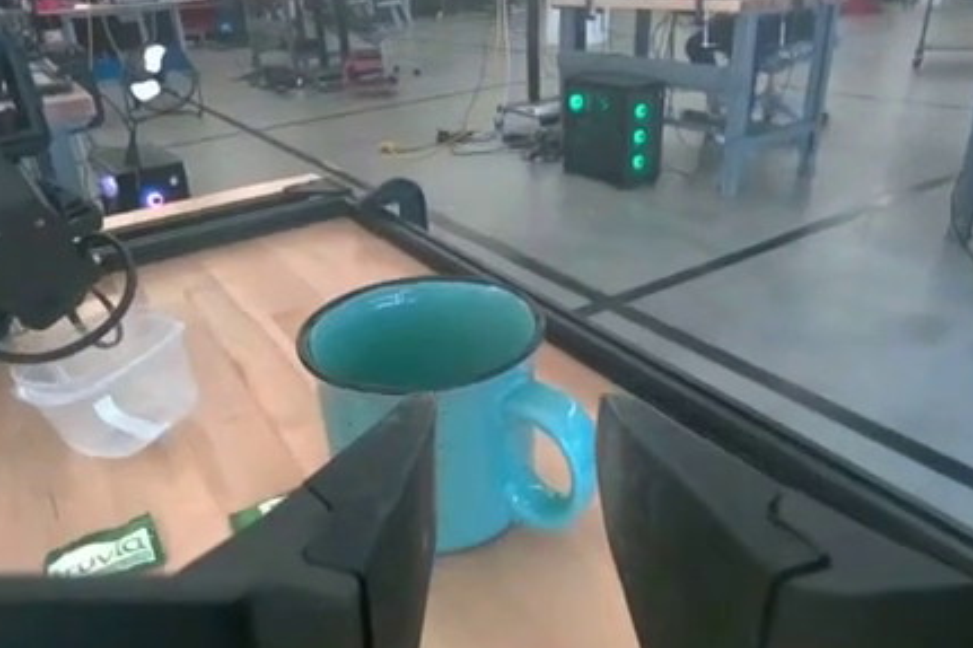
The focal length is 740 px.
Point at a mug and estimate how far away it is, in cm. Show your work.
Location: (436, 335)
Edge pixels: (408, 280), (496, 537)
Span in the image = sqrt((496 - 408)^2 + (537 - 280)^2) = 272 px
Actual span ≈ 13.8 cm
Depth = focal length * actual span / span in the image = 740 * 13.8 / 272 = 37.5 cm
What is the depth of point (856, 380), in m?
1.966
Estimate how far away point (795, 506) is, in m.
0.070
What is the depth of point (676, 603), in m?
0.080
